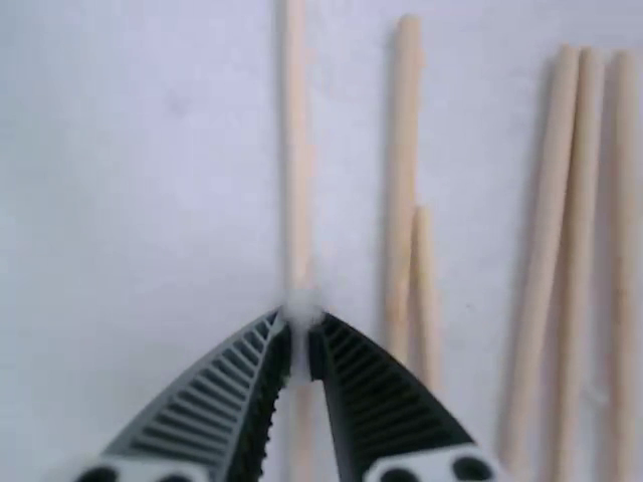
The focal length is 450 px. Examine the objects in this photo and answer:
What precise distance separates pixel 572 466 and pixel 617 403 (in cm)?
2.1

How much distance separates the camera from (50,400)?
0.135 m

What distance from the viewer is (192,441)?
3.27 inches

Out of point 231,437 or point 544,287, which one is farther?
point 544,287

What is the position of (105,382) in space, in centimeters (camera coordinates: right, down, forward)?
(-6.3, 4.1, 13.2)

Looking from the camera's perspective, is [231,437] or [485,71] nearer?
[231,437]

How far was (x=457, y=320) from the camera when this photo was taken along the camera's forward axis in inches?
4.66

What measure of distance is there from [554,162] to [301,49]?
0.216 ft

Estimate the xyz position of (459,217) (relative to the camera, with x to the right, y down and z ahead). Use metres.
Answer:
(0.034, -0.006, 0.114)

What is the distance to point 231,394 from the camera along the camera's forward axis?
9.4 centimetres

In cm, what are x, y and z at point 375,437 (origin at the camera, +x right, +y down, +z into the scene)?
(1.0, 3.7, 8.7)

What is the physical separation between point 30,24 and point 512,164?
0.127 metres

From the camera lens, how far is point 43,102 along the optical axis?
0.391ft

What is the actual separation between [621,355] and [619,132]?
5.6cm

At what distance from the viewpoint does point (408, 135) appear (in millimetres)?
111

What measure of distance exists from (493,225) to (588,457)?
6.9 centimetres

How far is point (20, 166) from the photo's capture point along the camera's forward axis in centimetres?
12.3

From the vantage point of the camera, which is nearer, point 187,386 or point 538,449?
point 187,386

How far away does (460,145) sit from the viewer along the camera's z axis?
0.111 meters

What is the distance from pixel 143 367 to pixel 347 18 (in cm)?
10.8

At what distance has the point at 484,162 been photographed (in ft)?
0.364
